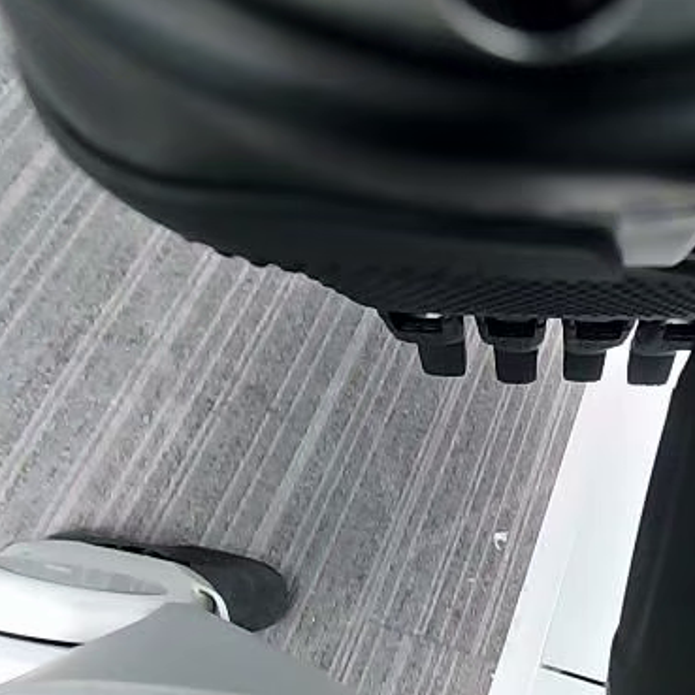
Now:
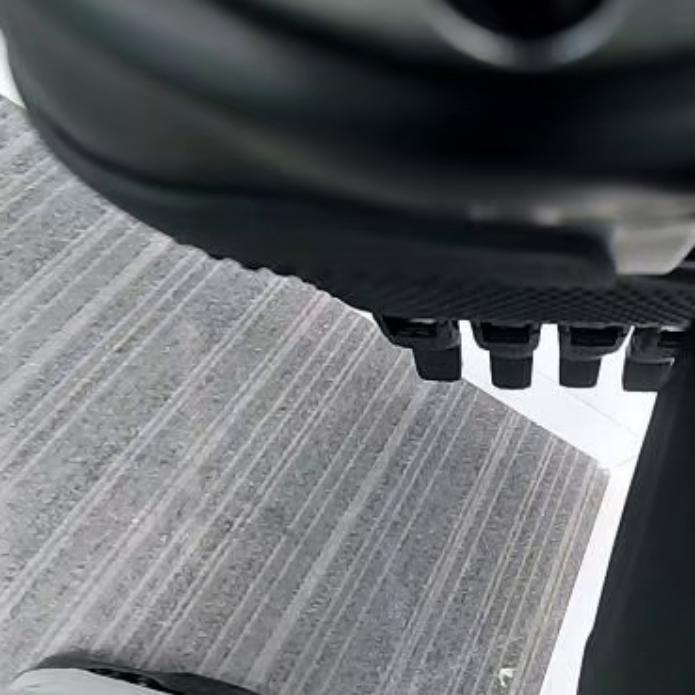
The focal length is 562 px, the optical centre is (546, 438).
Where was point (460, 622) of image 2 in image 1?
[453, 492]
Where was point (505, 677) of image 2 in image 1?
[499, 540]
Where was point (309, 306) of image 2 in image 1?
hidden
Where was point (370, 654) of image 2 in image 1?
[367, 523]
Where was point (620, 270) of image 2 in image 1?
on the gripper
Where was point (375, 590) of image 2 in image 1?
[366, 464]
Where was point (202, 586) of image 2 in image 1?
[192, 464]
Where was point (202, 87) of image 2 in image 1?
on the gripper
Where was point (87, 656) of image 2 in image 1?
[89, 533]
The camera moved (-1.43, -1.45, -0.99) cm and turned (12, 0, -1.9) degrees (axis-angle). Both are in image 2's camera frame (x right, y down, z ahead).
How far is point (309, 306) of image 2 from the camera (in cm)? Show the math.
Match in image 1: hidden, so can't triangulate
Estimated depth ≈ 66.3 cm
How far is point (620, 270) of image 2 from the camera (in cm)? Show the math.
Match in image 1: it moves with the camera, so can't triangulate
Estimated depth ≈ 6.1 cm
